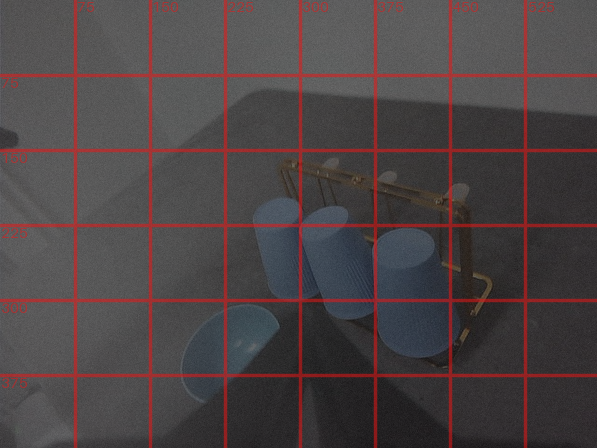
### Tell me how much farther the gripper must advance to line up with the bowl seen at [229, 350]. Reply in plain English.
Looks like 320 mm.

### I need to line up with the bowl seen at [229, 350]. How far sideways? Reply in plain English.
Best guess: 94 mm left.

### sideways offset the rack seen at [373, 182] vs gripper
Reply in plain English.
Approximately 67 mm right.

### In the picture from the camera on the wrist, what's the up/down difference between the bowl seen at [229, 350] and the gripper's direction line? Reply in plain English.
260 mm down in the wrist view.

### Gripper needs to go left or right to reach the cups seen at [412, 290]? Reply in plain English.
Right, as far as I can tell.

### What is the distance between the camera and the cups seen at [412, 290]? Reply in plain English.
Maybe 368 mm.

